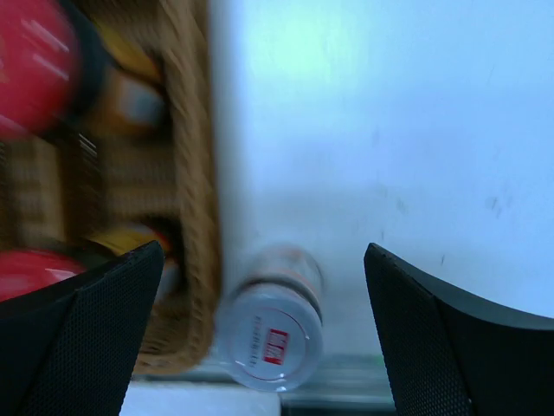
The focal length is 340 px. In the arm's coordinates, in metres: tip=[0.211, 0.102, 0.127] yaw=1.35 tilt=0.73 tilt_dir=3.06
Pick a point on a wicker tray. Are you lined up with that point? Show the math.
Wicker tray: at (74, 185)
Spot straight below the gripper: (287, 209)
Error right in the picture ≈ -0.153 m
Error up in the picture ≈ 0.019 m
Picture right, in the arm's axes = (cos(yaw), sin(yaw)) = (cos(1.35), sin(1.35)) = (0.219, 0.976)
Picture up, in the arm's axes = (-sin(yaw), cos(yaw)) = (-0.976, 0.219)
Move = error right · picture right + error up · picture up = -0.153 · (0.219, 0.976) + 0.019 · (-0.976, 0.219) = (-0.052, -0.145) m
New position = tip + move = (0.211, 0.102) + (-0.052, -0.145) = (0.159, -0.043) m
Distance to move = √((-0.052)² + (-0.145)²) = 0.154 m
Lined up (within 0.02 m)? 0.154 ≥ 0.02, so no
